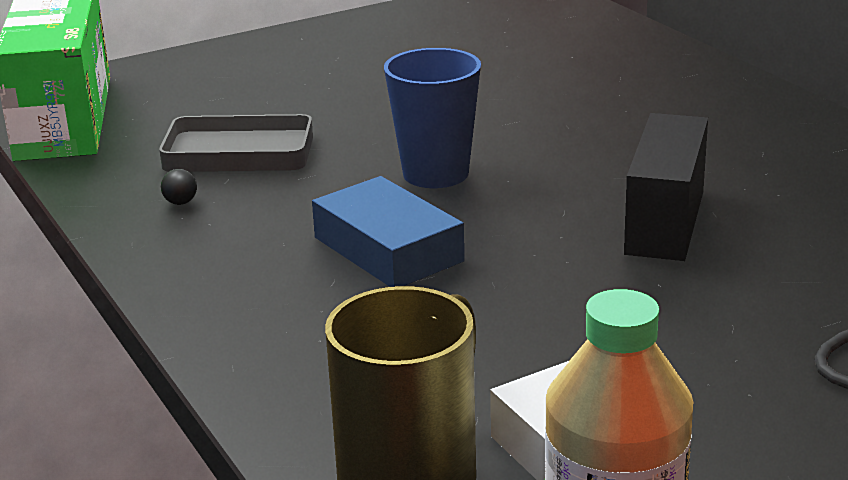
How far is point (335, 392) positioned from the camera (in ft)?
2.29

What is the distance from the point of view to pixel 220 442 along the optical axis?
2.547ft

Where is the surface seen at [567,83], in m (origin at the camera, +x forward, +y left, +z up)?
(1.212, -0.122, 0.133)

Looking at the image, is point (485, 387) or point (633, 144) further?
point (633, 144)

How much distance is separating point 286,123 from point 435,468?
495mm

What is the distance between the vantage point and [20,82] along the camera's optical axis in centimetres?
108.0

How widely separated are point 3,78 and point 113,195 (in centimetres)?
12.9

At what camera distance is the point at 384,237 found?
916mm

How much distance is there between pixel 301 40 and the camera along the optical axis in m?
1.33

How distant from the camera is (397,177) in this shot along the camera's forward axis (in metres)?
1.06

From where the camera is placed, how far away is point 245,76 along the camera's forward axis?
49.26 inches

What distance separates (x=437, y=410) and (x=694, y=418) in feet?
0.57

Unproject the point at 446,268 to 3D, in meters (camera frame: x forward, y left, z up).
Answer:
(0.936, -0.015, -0.019)

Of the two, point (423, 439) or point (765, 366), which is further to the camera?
point (765, 366)

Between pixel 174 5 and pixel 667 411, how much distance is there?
1040mm

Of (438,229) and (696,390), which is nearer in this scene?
(696,390)

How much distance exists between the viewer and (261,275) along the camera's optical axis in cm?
93.8
